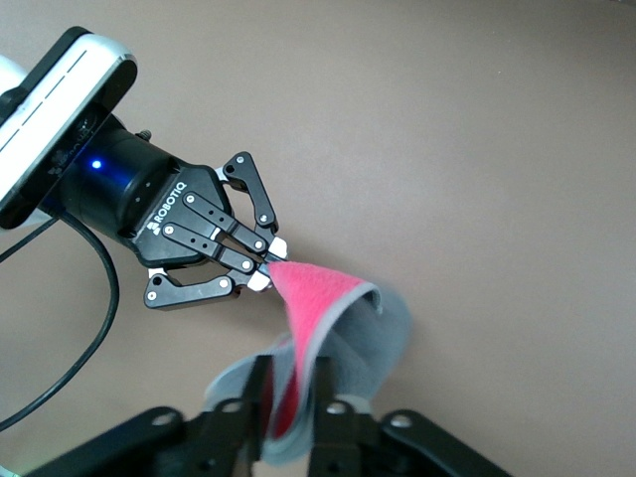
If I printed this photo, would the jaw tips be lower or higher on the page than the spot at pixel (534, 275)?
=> lower
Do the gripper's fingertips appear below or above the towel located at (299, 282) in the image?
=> below
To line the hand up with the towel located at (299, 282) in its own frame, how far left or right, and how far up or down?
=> 0.1 centimeters right / 3.7 centimeters up
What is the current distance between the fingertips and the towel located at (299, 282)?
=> ~4.5 centimeters
